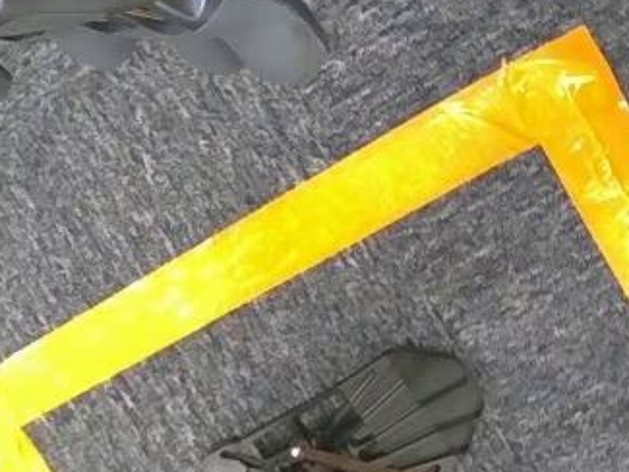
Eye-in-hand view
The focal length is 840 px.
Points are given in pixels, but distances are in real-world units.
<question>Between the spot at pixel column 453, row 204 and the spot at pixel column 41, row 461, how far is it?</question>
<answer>368mm</answer>
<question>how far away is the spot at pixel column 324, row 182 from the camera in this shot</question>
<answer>611mm</answer>
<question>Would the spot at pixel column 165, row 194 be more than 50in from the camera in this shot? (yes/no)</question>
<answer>no</answer>
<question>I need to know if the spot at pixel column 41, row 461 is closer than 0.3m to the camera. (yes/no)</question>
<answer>no</answer>
